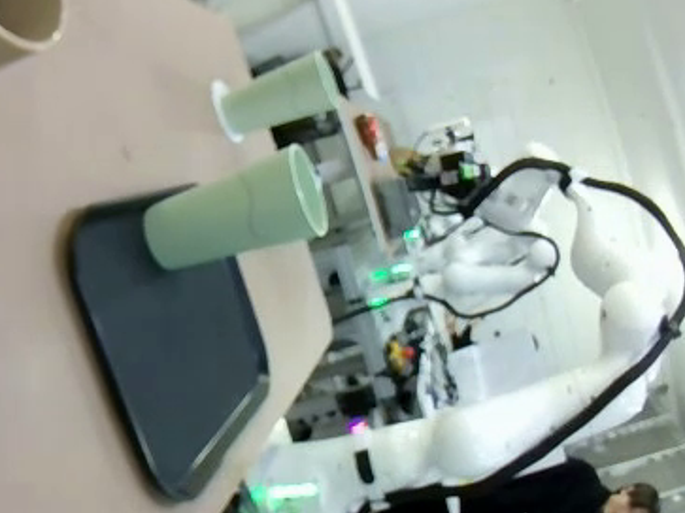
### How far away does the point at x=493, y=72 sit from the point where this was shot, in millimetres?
Approx. 4749 mm

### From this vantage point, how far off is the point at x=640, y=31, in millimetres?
Approx. 3945 mm

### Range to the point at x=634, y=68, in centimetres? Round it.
Approx. 421 cm

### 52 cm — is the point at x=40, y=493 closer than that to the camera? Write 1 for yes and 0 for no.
1

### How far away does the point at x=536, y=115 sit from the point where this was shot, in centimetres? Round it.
Approx. 474 cm

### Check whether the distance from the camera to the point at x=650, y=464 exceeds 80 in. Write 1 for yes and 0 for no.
1

